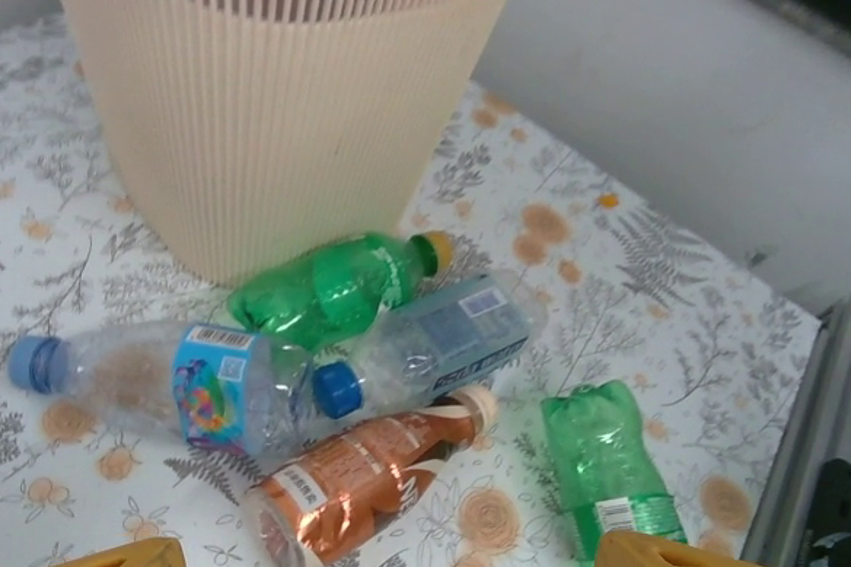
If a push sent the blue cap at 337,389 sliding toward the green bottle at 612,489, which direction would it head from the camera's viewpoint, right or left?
right

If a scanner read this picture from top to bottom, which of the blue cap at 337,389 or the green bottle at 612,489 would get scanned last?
the green bottle

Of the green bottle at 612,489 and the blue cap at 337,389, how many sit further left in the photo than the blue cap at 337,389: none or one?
none

